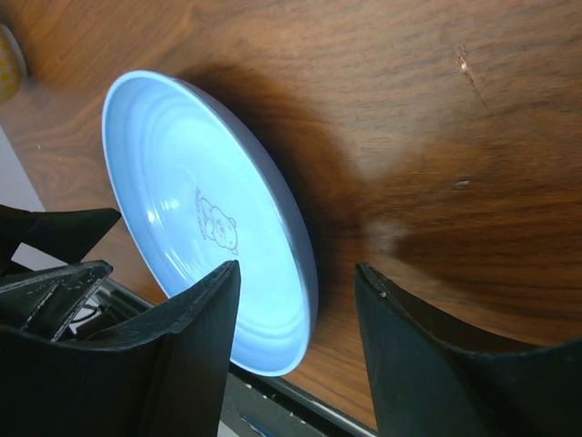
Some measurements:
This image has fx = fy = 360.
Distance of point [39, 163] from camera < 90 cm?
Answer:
yes
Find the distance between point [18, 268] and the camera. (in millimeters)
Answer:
324 mm
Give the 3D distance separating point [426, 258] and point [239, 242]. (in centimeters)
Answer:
12.2 cm
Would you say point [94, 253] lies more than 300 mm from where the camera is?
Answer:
yes
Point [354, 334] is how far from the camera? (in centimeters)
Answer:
19.7 cm
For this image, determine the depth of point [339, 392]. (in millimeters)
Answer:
235 mm
